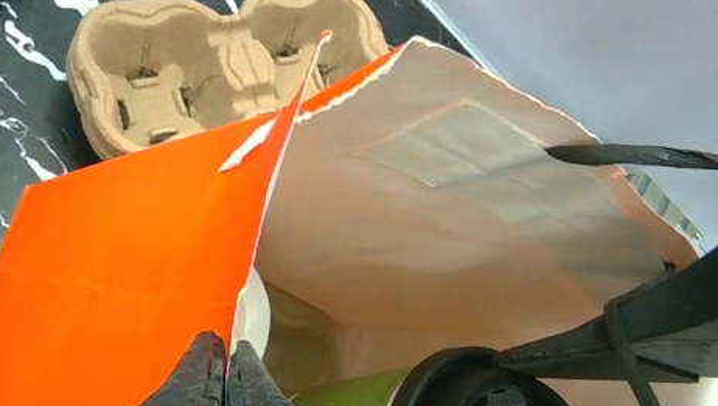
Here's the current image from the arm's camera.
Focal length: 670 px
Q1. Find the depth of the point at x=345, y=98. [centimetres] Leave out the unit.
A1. 20.1

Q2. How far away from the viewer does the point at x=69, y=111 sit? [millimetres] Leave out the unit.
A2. 421

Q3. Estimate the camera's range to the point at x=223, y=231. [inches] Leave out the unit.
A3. 6.0

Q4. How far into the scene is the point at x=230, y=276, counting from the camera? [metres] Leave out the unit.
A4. 0.142

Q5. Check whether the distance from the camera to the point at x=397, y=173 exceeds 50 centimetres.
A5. no

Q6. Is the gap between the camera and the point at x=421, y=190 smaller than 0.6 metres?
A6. yes

